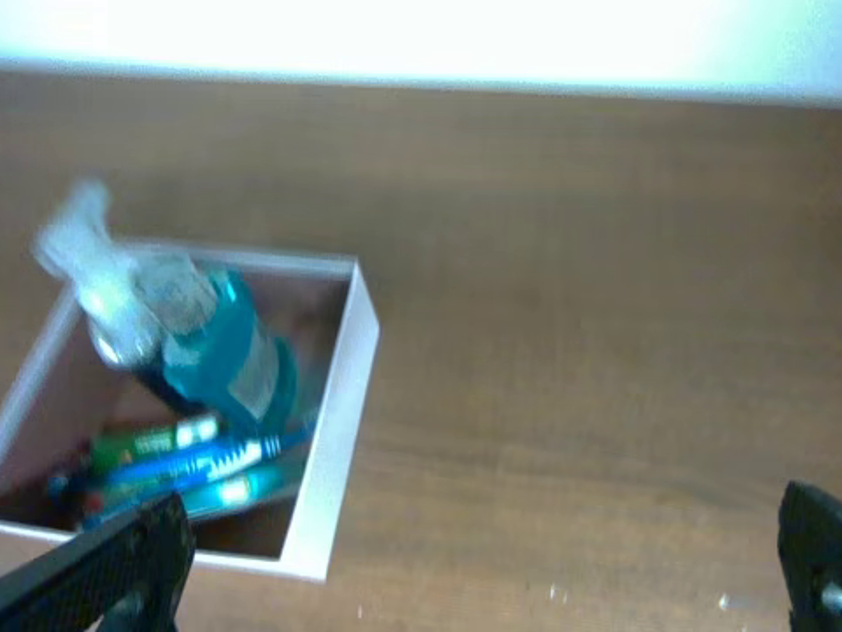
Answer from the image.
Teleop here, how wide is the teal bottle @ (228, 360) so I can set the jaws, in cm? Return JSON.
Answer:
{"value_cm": 6.3}
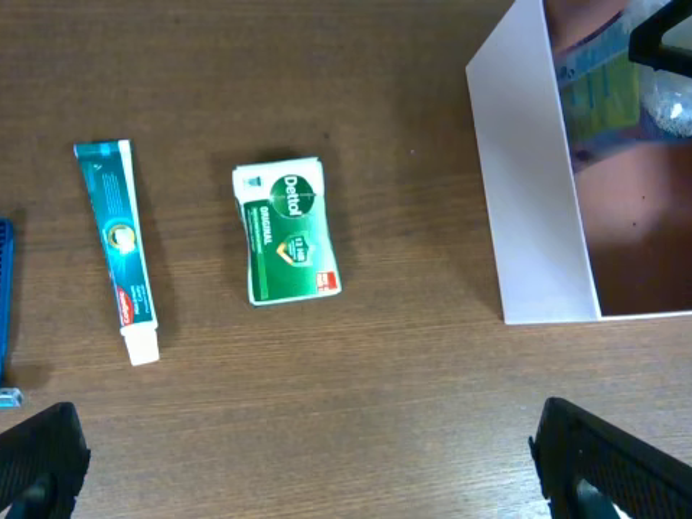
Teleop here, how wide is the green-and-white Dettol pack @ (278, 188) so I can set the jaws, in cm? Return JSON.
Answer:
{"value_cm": 4.9}
